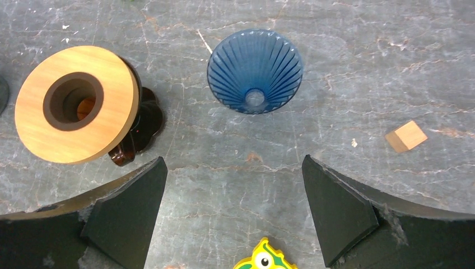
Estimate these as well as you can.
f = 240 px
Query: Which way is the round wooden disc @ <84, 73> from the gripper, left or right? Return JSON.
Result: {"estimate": "left"}
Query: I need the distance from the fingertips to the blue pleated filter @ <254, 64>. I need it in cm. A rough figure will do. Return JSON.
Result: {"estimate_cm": 17}
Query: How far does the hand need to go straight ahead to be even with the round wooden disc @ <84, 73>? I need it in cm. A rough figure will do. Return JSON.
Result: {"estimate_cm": 12}
